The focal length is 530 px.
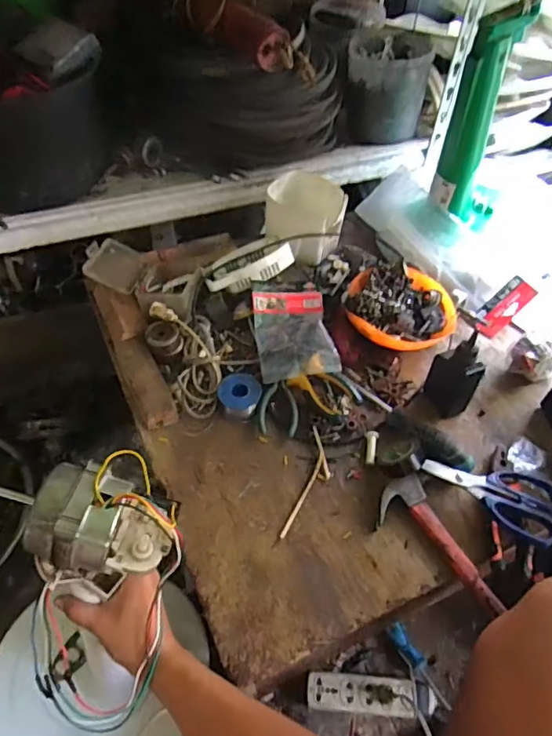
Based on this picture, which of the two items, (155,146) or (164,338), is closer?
(164,338)

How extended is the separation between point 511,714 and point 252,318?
51.9 cm

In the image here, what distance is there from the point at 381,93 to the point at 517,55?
279 mm

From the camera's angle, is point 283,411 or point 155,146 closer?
point 283,411

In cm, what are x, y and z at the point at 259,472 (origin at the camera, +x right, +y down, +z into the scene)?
(-2.0, 12.4, 62.6)

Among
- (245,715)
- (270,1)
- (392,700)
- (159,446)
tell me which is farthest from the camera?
(270,1)

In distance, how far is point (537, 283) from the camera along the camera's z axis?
2.869 ft

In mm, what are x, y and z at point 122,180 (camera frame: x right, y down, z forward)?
(-242, -295, 837)

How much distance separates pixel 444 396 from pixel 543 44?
675mm

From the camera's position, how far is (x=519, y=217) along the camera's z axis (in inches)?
38.32

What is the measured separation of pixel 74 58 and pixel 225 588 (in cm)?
65.3

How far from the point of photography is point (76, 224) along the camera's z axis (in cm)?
78.2

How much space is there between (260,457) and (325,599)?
0.578 feet

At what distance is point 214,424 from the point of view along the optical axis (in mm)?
668

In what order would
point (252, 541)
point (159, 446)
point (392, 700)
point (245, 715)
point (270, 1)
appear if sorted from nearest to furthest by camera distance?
1. point (245, 715)
2. point (252, 541)
3. point (159, 446)
4. point (392, 700)
5. point (270, 1)

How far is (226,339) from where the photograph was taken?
0.755 m

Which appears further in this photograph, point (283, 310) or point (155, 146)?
point (155, 146)

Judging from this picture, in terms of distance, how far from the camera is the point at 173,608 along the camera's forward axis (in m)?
0.746

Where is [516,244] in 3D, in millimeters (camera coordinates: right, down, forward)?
(431, -222, 952)

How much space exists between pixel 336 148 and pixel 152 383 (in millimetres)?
542

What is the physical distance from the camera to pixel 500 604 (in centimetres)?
53.2

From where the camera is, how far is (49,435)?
0.944 m

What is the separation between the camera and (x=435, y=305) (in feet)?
2.492
